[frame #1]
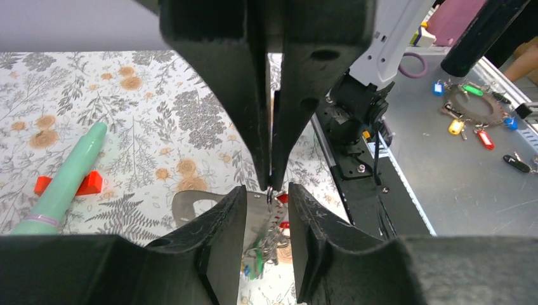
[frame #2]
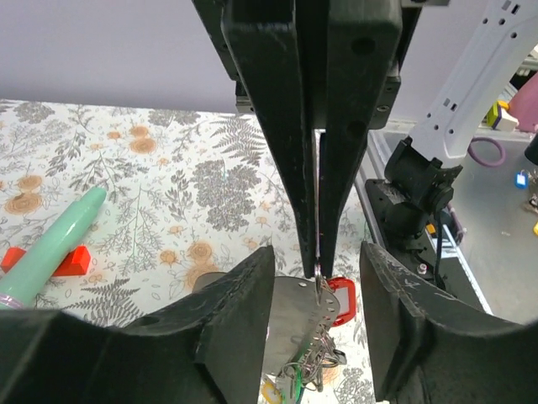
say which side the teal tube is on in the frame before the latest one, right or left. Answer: left
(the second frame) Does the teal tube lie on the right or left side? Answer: left
